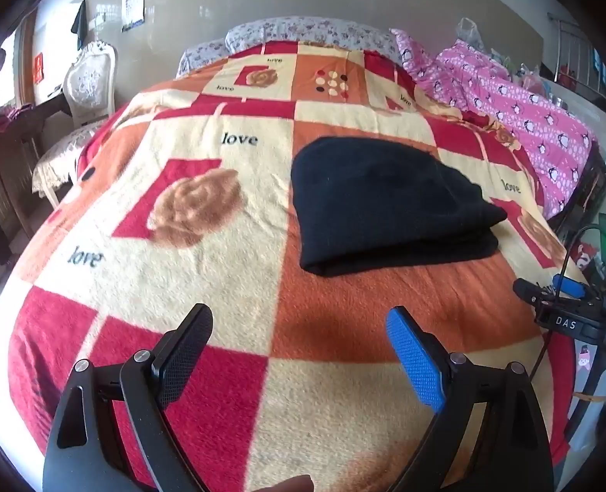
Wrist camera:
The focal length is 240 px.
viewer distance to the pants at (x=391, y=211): 0.165 metres
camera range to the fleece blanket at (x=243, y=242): 0.192 metres
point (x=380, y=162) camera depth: 0.194 metres
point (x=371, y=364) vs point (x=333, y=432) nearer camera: point (x=333, y=432)
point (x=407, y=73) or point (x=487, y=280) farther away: point (x=407, y=73)
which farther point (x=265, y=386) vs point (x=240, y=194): point (x=240, y=194)
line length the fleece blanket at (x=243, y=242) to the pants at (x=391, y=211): 0.118 metres
